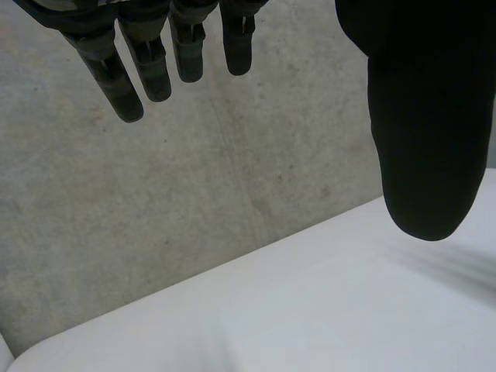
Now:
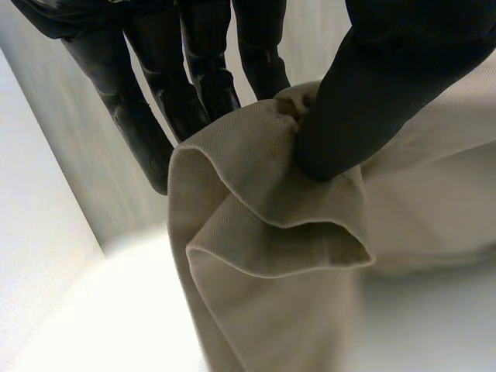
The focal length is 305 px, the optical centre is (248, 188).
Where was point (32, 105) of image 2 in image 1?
out of view
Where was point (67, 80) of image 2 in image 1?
out of view
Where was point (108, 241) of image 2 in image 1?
[26, 351]
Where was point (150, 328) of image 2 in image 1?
out of view
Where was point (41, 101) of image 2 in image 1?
out of view
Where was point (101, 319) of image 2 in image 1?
out of view
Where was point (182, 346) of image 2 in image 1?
out of view
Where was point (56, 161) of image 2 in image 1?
out of view
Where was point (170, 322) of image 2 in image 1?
out of view
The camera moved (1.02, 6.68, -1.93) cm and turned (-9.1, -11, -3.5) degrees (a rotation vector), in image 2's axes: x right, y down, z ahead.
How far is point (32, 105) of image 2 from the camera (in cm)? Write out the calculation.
Match in image 1: out of view, so can't triangulate
Estimated depth ≈ 66.4 cm
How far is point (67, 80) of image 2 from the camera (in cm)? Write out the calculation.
Match in image 1: out of view, so can't triangulate
Estimated depth ≈ 65.7 cm
